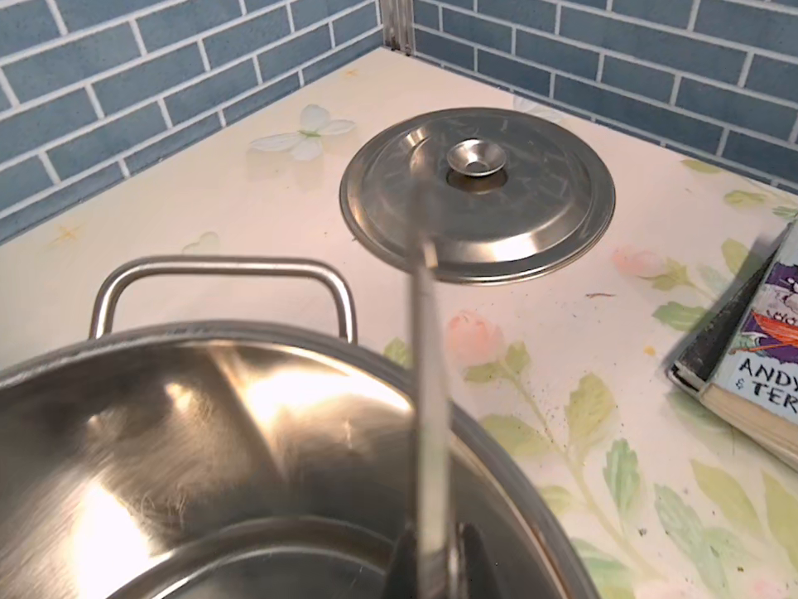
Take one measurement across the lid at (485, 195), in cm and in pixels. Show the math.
Actual size ≈ 25.4 cm
Edge pixels: (340, 195), (613, 195)
Size in pixels = 613 − 340 = 273 px
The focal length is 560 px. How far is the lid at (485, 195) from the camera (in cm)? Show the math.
Depth = focal length × actual size ÷ size in pixels = 560 × 25.4 ÷ 273 = 52.1 cm
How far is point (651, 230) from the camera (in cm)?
48.6
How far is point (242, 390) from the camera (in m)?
0.212
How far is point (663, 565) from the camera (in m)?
0.299
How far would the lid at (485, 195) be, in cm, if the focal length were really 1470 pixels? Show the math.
Depth = focal length × actual size ÷ size in pixels = 1470 × 25.4 ÷ 273 = 136.8 cm
